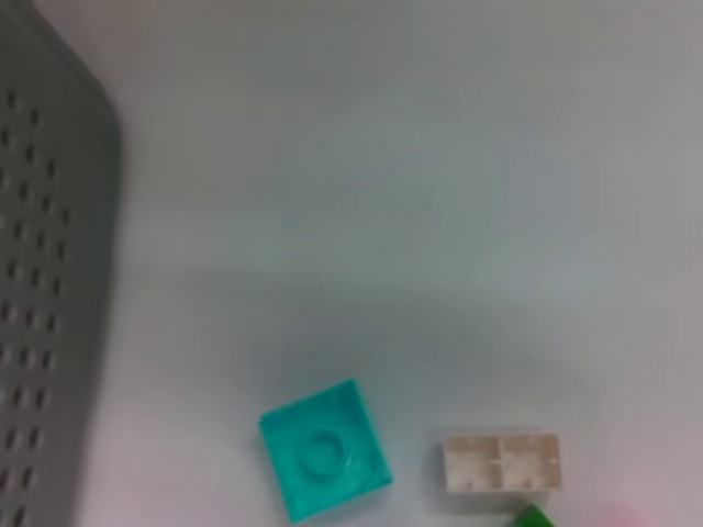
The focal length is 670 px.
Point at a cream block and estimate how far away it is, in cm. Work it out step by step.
Location: (503, 461)
Edge pixels: (444, 465), (561, 462)
Size in pixels = sqrt((561 - 444)^2 + (465 - 462)^2) = 117 px
True size ≈ 3.1 cm
Distance from the camera = focal length * true size / size in pixels = 670 * 3.1 / 117 = 17.8 cm
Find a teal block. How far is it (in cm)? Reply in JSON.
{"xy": [324, 463], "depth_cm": 19.5}
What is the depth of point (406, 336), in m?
0.208
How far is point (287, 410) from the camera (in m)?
0.198
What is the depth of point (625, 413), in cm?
19.5
